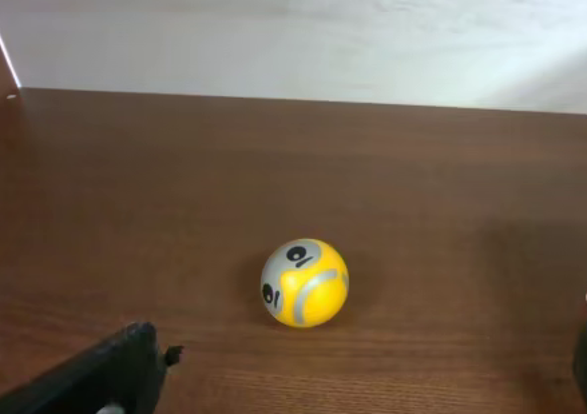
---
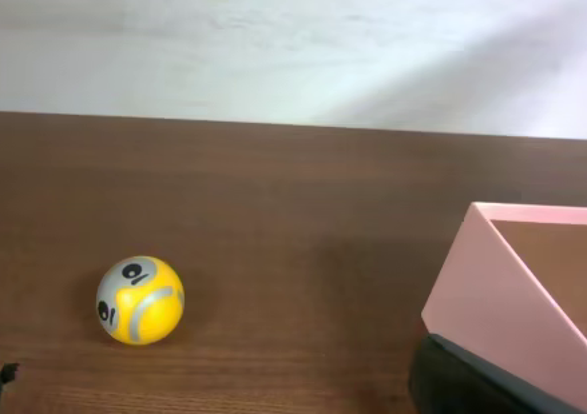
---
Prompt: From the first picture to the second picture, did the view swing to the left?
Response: no

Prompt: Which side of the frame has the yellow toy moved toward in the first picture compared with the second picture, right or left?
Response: right

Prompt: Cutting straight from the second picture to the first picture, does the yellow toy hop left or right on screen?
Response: right

